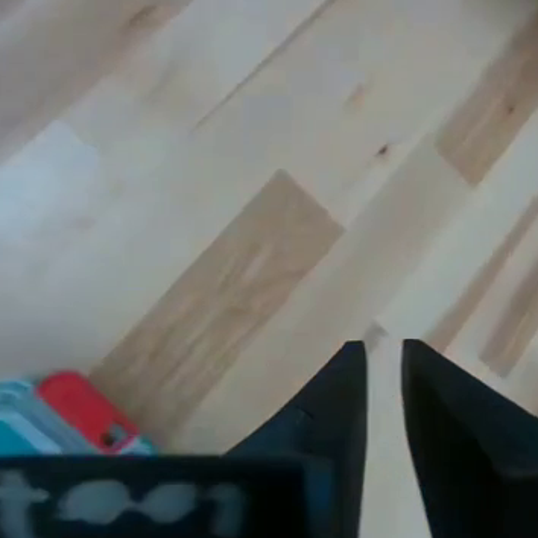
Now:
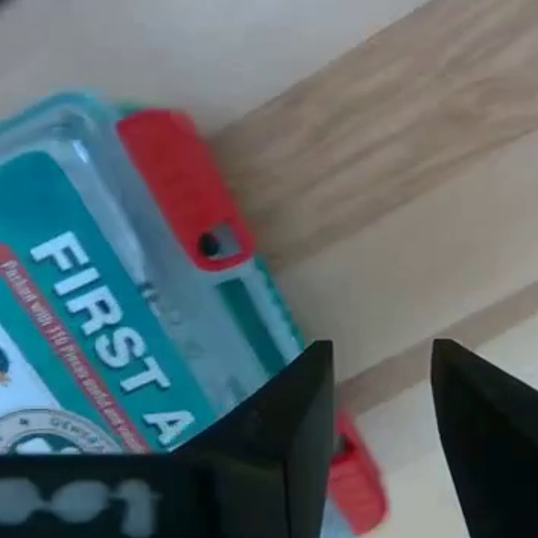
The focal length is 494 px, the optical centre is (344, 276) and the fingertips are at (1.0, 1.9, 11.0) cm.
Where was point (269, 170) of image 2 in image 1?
[134, 383]
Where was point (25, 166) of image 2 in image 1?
out of view
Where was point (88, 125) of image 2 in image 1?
[17, 397]
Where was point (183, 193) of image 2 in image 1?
[86, 415]
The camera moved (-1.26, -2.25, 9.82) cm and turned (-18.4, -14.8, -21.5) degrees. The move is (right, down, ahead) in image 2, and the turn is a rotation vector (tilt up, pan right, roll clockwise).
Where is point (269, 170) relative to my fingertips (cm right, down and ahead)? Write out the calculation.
In image 1: (134, 383)
Lens distortion: small
Without the rotation = (134, 383) rotated by (18.4, 14.8, 21.5) degrees = (276, 168)
Shift in x = 276 - 269 = 7 px, too small to triangulate
Depth by eye ≈ 14.8 cm
Right of the camera = (x - centre x) × depth / focal length = (269 - 344) × 14.8 / 494 = -2.2 cm
Down from the camera = (y - centre y) × depth / focal length = (170 - 276) × 14.8 / 494 = -3.2 cm
From the fingertips = (right, down, depth) - fingertips = (-2.2, -3.2, 14.8) - (1.0, 1.9, 11.0) = (-3.2, -5.1, 3.8) cm
If I closed now, would that point be between the fingertips? no
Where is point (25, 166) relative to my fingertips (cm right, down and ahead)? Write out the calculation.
In image 1: out of view, so can't triangulate
Depth by eye ≈ 9.9 cm
Right of the camera = (x - centre x) × depth / focal length = (25 - 344) × 9.9 / 494 = -6.4 cm
Down from the camera = (y - centre y) × depth / focal length = (166 - 276) × 9.9 / 494 = -2.2 cm
From the fingertips = (right, down, depth) - fingertips = (-6.4, -2.2, 9.9) - (1.0, 1.9, 11.0) = (-7.4, -4.1, -1.1) cm
If I closed now, would that point be between the fingertips? no
